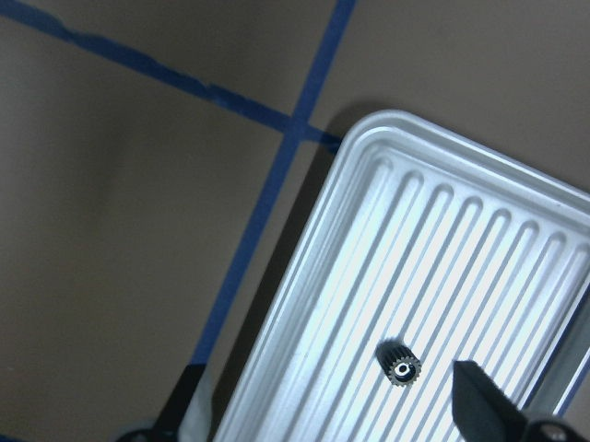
<question>to reach the small dark toothed bearing gear near (402, 367) do the jaws go right?</question>
<answer>yes</answer>
<question>to reach the ribbed silver metal tray near (439, 246) do the jaws go right?</question>
<answer>yes</answer>
<question>Estimate the distance between the camera and the small dark toothed bearing gear near (402, 367). Reply in plain English.</question>
<answer>Roughly 26.4 centimetres.</answer>
<question>Teleop check: in the wrist view, should I jog up or down to line up with the ribbed silver metal tray near (439, 246), and how far? Reply in plain English.</question>
<answer>Jog 3.1 centimetres up.</answer>
